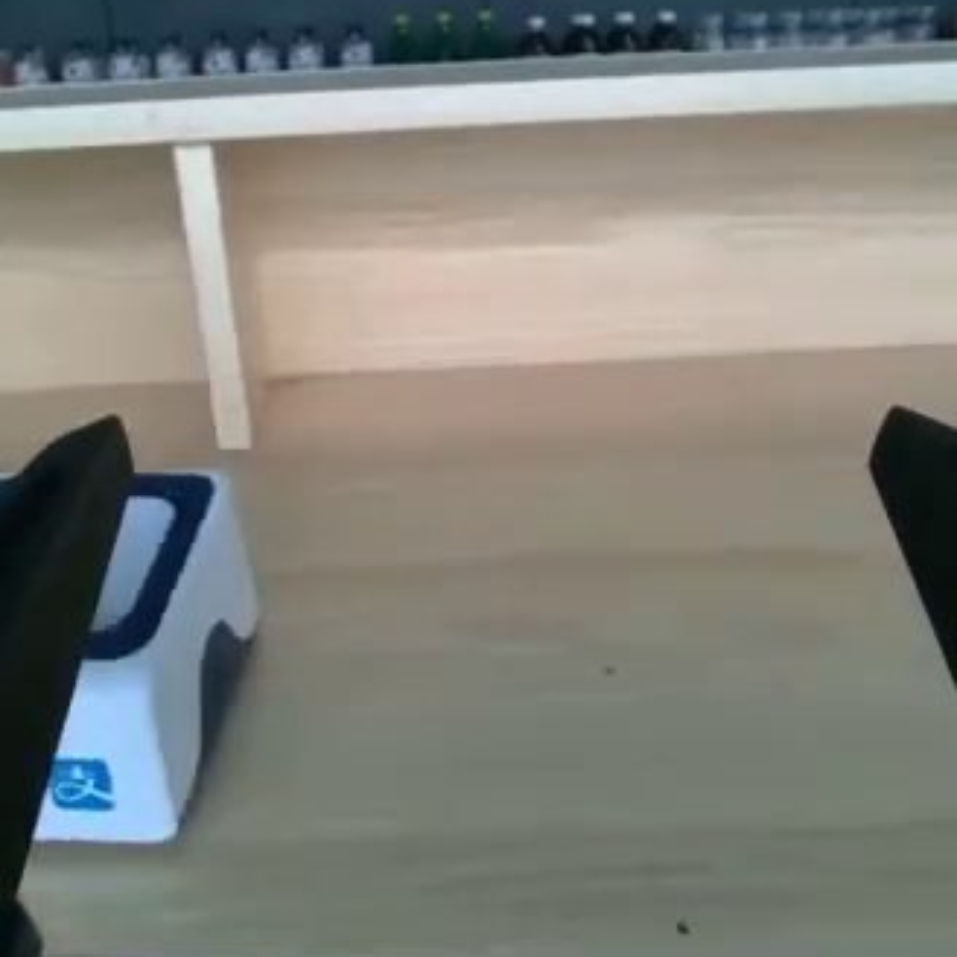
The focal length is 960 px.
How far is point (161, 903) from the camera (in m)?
0.267
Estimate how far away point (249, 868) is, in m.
0.275
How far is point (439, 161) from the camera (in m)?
0.543
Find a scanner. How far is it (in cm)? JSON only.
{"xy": [176, 646], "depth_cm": 28.4}
